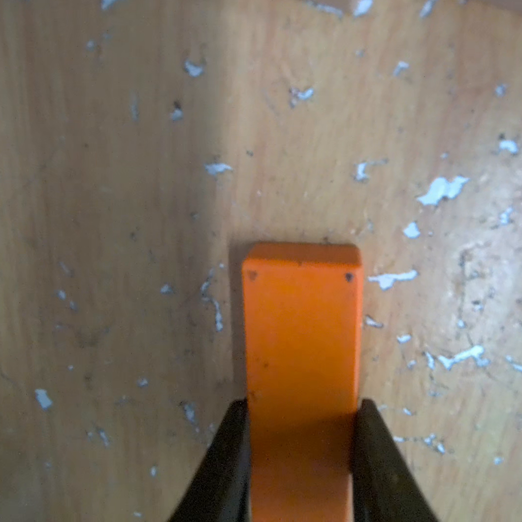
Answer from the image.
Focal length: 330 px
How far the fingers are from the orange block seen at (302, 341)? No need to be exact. approximately 3 centimeters
